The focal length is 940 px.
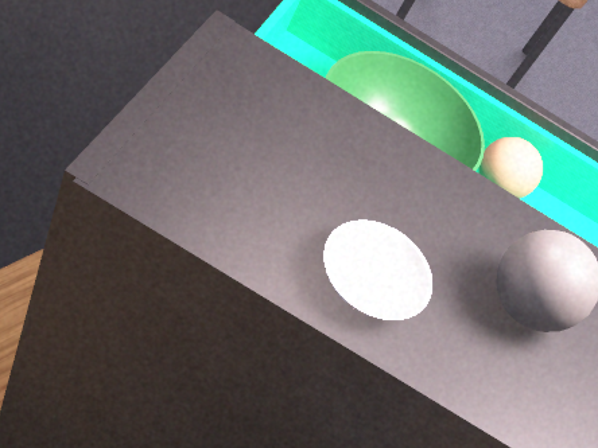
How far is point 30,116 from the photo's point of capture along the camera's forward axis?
4.631 ft

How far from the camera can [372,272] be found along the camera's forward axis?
0.63m

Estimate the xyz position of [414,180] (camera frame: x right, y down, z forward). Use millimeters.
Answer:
(86, -32, 705)

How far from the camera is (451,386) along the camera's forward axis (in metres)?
0.60

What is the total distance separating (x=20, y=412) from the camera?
32.84 inches

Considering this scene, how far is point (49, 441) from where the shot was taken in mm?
851

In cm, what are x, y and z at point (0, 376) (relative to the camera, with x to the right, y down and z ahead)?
(-30.8, 15.7, 98.4)

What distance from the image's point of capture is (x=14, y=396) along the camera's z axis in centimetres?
81.9

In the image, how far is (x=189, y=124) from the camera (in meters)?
0.66

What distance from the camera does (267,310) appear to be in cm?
60.0

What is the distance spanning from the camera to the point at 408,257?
639mm
